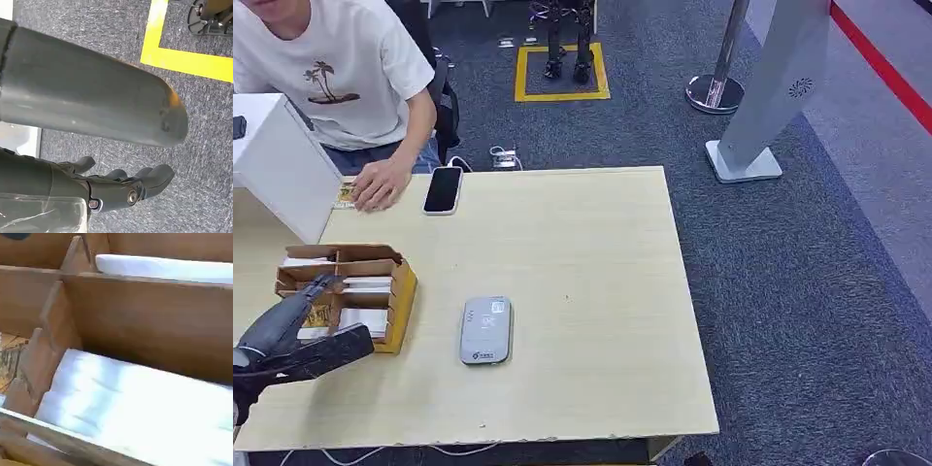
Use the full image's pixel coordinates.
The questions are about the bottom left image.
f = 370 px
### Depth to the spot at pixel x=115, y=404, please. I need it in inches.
That's 6.5in.

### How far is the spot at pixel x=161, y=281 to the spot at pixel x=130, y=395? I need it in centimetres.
Around 4.9cm, point to point.

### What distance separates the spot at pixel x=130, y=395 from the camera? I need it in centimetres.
I'd say 16.7cm.

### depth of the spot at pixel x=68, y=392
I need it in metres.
The spot at pixel x=68, y=392 sits about 0.175m away.

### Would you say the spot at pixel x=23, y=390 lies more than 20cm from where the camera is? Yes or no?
No

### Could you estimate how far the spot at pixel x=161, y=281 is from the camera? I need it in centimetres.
15.9cm, roughly.

